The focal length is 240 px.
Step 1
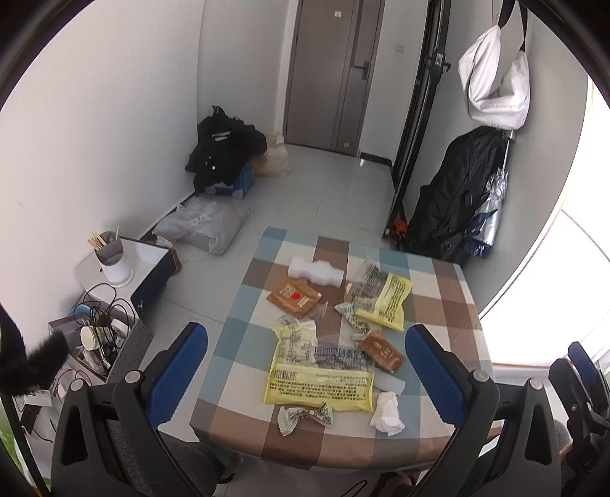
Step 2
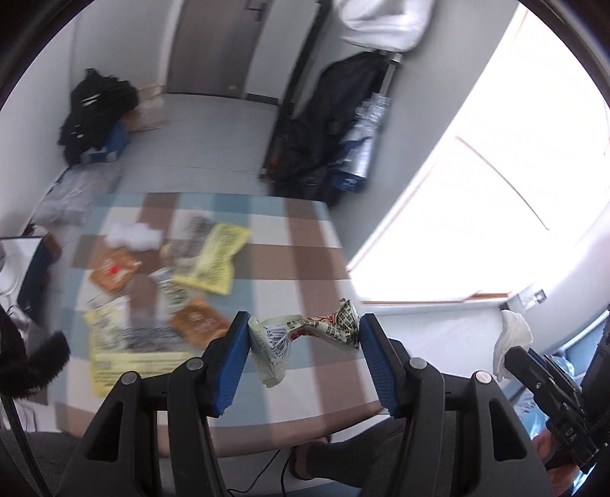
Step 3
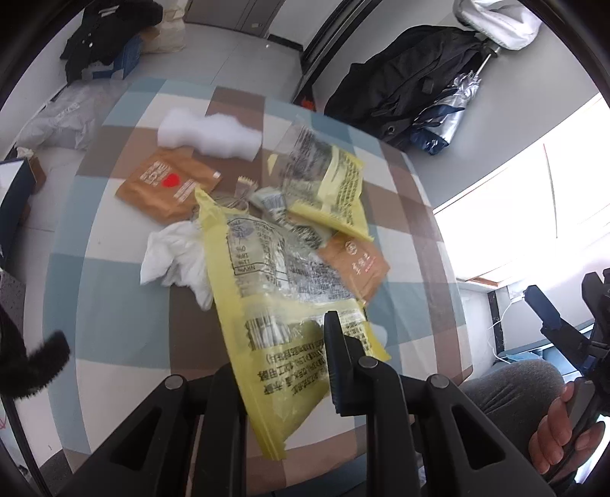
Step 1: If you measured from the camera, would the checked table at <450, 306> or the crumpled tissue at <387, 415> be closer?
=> the crumpled tissue
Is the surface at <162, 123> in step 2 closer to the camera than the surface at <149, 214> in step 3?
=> nope
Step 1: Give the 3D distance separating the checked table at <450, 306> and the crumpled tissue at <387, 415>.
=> 255 mm
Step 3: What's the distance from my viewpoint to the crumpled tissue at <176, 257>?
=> 118 mm
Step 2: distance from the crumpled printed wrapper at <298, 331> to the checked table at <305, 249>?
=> 273 mm
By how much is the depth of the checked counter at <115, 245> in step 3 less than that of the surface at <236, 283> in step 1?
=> 802 mm
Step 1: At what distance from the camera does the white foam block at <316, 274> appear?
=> 379 mm
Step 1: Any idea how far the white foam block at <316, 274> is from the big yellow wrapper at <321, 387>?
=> 181 mm
